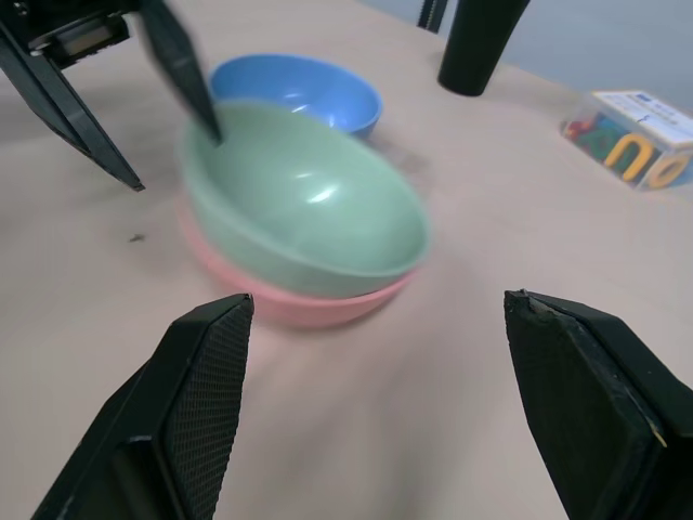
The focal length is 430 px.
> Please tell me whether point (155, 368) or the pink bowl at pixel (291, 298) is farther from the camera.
the pink bowl at pixel (291, 298)
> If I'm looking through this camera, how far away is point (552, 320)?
Its depth is about 7.8 centimetres.
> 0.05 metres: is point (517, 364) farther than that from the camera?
yes
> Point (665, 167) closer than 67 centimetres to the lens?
yes
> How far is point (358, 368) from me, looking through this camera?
Roughly 23.6 centimetres from the viewpoint.
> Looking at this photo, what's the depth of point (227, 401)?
8.2 centimetres from the camera.
